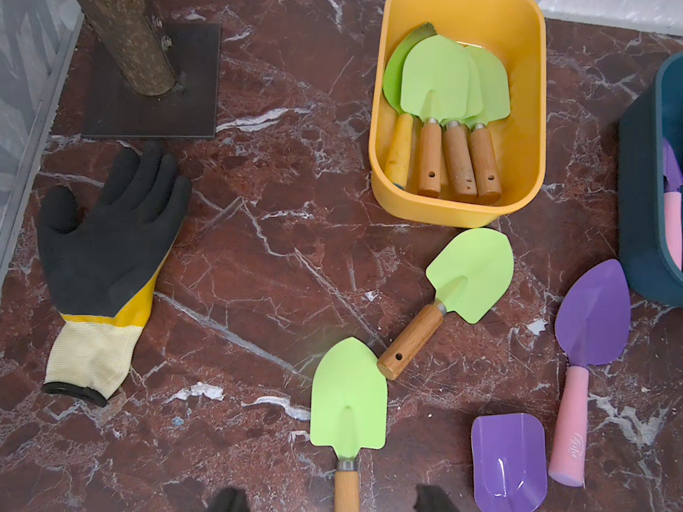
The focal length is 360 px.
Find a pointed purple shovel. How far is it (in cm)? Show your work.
Pixel: (592, 321)
Opposite edges: (562, 483), (604, 261)
Apparent span = sqrt((604 - 562)^2 + (483 - 261)^2) = 226 px
Real span ≈ 21.1 cm
Depth = focal length * real span / apparent span = 360 * 21.1 / 226 = 33.6 cm
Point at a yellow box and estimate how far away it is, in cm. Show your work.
Pixel: (493, 18)
Opposite edges: (372, 106), (544, 107)
Apparent span = sqrt((544 - 372)^2 + (107 - 106)^2) = 172 px
Real span ≈ 17.2 cm
Depth = focal length * real span / apparent span = 360 * 17.2 / 172 = 36.0 cm
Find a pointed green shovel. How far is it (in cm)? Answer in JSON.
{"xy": [351, 390], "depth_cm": 34.6}
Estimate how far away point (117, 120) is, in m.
0.394
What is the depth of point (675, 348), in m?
0.369
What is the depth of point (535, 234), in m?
0.389
